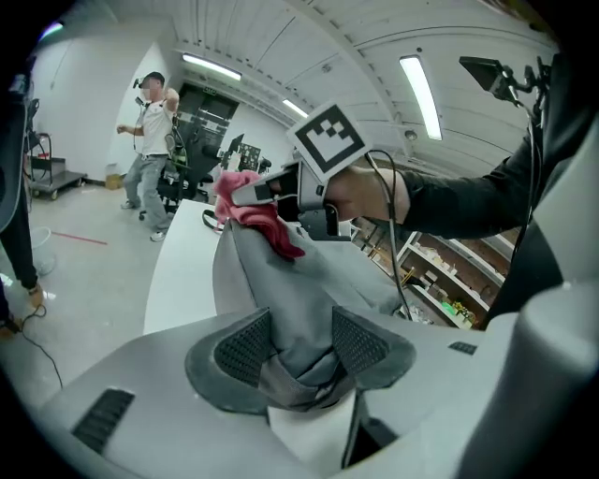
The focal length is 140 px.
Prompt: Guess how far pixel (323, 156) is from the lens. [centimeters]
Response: 12.2 cm or so.

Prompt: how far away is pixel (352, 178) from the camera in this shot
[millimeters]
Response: Close to 151 mm.

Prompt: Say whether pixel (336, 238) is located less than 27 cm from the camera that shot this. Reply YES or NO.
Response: YES

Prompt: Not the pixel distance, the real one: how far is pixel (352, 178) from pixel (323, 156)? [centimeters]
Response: 4.8 cm

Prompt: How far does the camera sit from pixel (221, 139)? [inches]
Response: Depth: 142.4 in.

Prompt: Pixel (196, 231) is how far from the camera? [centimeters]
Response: Close to 34.2 cm.

